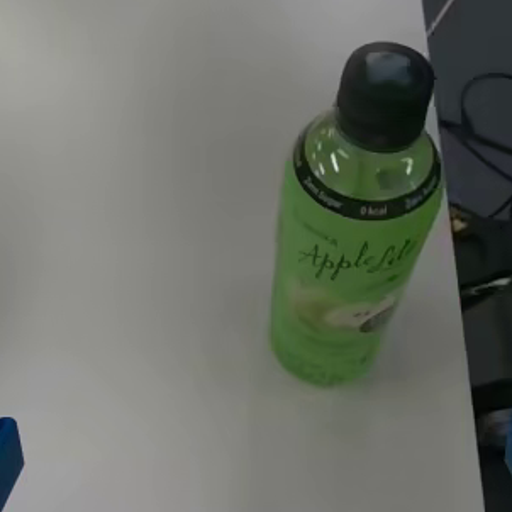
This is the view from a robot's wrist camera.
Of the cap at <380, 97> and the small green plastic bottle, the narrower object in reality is the cap.
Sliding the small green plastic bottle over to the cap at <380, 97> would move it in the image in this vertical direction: up.
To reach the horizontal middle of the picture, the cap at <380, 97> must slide left.
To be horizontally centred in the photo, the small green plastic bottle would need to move left.
